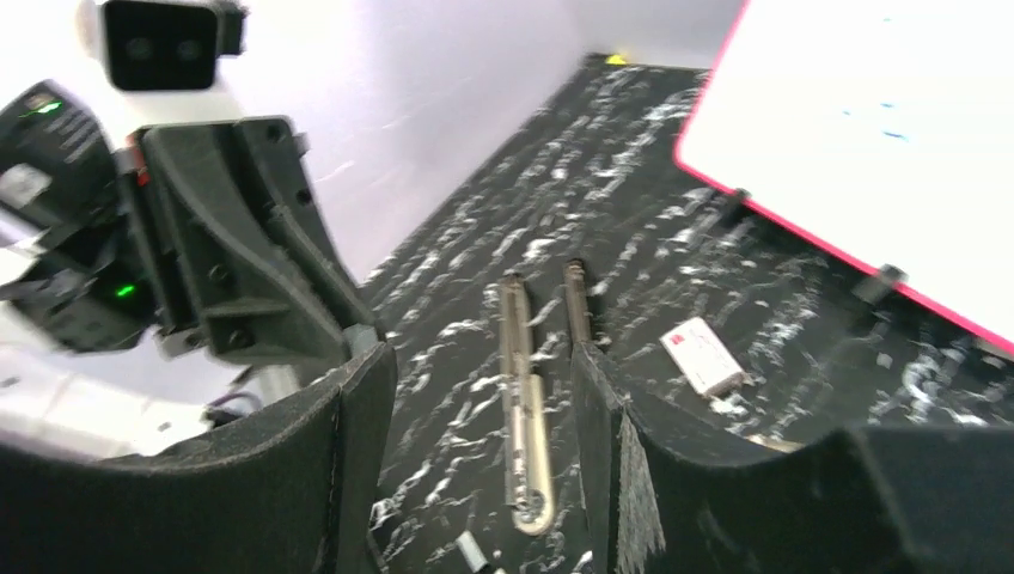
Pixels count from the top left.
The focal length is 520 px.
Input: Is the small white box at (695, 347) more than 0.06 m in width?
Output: nope
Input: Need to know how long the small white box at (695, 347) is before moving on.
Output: 0.071 m.
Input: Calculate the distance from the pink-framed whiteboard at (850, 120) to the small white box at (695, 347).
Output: Straight line: 0.217 m.
